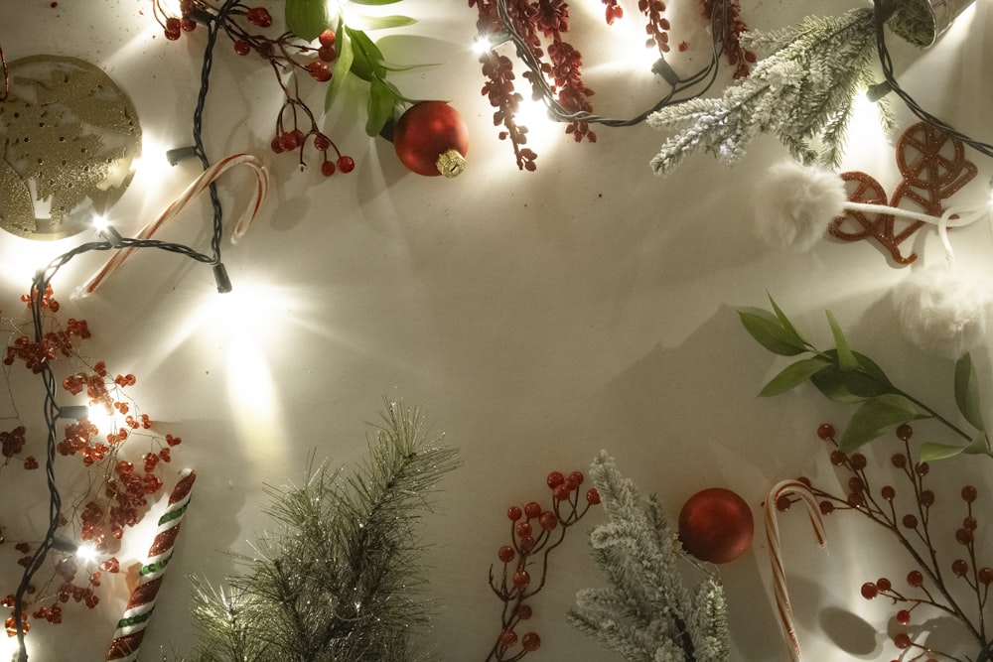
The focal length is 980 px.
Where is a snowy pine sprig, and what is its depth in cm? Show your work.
Position in the image: (781, 95)
Edges: (652, 163), (875, 44)
Size in the image = sqrt((875 - 652)^2 + (163 - 44)^2) = 253 px
Physical size: about 16.7 cm
Distance from the camera = focal length * physical size / size in the image = 980 * 16.7 / 253 = 64.7 cm
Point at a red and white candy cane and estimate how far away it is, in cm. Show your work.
Position in the image: (181, 205)
Edges: (79, 291), (264, 166)
Size in the image = sqrt((264 - 79)^2 + (291 - 166)^2) = 223 px
Physical size: about 18.3 cm
Distance from the camera = focal length * physical size / size in the image = 980 * 18.3 / 223 = 80.4 cm
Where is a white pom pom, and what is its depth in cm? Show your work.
Position in the image: (797, 205)
Edges: (762, 238), (833, 173)
Size in the image = sqrt((833 - 762)^2 + (238 - 173)^2) = 96 px
Physical size: about 7.5 cm
Distance from the camera = focal length * physical size / size in the image = 980 * 7.5 / 96 = 76.6 cm
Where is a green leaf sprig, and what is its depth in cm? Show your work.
Position in the image: (863, 386)
Edges: (738, 313), (992, 452)
Size in the image = sqrt((992 - 738)^2 + (452 - 313)^2) = 290 px
Physical size: about 23.2 cm
Distance from the camera = focal length * physical size / size in the image = 980 * 23.2 / 290 = 78.4 cm
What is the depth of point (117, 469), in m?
0.819
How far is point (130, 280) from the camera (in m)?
0.832
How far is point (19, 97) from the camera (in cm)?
80.9
